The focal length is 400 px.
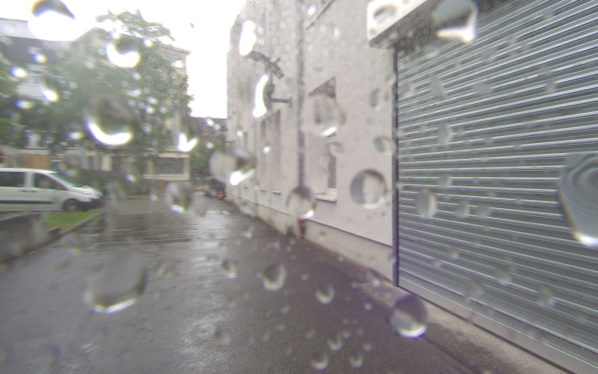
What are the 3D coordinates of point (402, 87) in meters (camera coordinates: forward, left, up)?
(5.24, -1.40, 1.29)

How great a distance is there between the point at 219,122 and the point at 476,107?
1903 cm

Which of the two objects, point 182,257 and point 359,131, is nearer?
point 359,131

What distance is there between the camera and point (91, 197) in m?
17.6

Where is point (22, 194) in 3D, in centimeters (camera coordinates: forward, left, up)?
(1692, 1085, -27)

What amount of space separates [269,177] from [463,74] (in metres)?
9.37

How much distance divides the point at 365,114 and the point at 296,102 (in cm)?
372

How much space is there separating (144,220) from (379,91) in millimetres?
11758

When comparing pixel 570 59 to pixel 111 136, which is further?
pixel 111 136

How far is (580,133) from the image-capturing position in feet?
9.21

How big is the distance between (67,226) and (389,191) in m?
10.9

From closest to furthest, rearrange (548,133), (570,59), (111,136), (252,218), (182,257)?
1. (570,59)
2. (548,133)
3. (182,257)
4. (252,218)
5. (111,136)

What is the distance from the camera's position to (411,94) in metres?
5.00

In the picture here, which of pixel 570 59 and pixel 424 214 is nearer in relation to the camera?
pixel 570 59

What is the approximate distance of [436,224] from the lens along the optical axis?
4.51 metres

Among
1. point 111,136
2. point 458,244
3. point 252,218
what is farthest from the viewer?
point 111,136

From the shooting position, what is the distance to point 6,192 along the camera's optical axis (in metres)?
16.8

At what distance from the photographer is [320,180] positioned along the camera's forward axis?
30.7 ft

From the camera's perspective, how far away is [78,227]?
13229mm

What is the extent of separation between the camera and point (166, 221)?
48.3ft

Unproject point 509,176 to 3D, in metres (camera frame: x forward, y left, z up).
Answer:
(3.47, -1.91, 0.09)

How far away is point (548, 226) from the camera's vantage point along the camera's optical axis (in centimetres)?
311

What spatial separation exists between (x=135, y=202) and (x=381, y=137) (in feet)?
68.5
